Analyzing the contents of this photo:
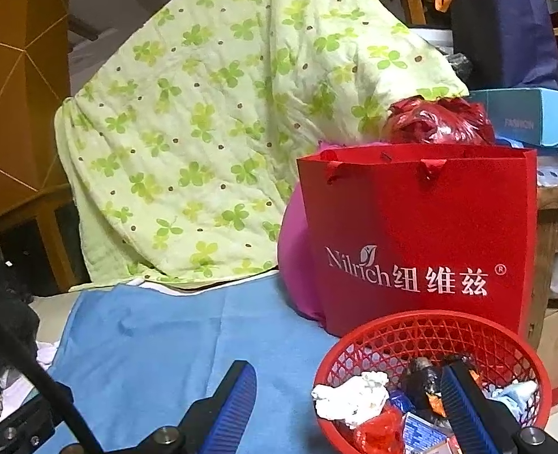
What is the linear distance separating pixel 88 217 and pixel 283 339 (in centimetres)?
102.9

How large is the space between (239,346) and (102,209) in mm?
824

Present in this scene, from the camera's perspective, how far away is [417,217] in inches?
14.78

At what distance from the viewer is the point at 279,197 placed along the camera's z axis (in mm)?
1208

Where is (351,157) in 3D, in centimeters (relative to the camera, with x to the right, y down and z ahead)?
(11.3, -11.2, 53.8)

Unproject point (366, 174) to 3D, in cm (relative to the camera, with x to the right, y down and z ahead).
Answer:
(10.0, -6.2, 39.4)

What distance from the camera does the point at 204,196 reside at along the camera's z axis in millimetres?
1235

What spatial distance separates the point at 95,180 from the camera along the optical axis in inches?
46.71

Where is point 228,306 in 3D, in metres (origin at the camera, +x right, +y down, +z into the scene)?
(-0.129, 0.194, 0.840)

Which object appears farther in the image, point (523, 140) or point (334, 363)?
point (523, 140)

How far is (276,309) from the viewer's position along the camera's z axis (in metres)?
0.773

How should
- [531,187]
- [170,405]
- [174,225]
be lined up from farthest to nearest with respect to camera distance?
[174,225]
[170,405]
[531,187]

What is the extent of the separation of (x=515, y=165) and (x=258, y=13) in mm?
1191

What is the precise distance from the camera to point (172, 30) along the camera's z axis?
117.2cm

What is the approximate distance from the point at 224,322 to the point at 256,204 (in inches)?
21.22

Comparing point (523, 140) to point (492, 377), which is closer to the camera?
point (492, 377)

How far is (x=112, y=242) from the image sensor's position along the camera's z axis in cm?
127.2

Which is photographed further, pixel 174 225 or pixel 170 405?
pixel 174 225

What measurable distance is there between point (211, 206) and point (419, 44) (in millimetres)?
848

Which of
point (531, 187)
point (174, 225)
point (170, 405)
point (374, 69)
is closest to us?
point (531, 187)

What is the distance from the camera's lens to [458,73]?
2.194ft

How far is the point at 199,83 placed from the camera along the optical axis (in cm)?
119.8

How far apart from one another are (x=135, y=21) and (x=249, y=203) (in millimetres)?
3670
